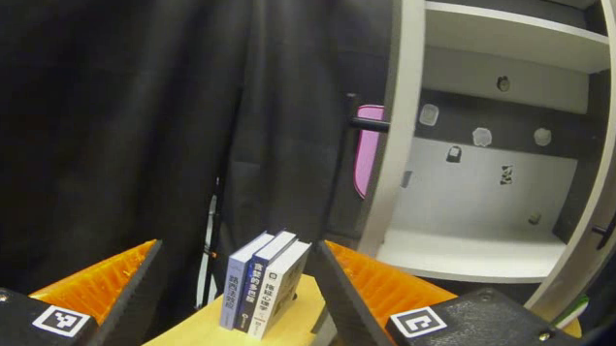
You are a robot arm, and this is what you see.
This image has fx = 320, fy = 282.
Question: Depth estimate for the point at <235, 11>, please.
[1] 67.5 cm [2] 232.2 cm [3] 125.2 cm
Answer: 1

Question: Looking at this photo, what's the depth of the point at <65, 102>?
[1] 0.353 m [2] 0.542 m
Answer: 1

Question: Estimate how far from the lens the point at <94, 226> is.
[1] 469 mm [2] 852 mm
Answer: 1

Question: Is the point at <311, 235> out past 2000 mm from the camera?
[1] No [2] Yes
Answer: 1

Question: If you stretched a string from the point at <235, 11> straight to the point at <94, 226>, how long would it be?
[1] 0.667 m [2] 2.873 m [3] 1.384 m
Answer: 1

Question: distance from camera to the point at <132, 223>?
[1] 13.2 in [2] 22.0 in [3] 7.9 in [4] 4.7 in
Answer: 2

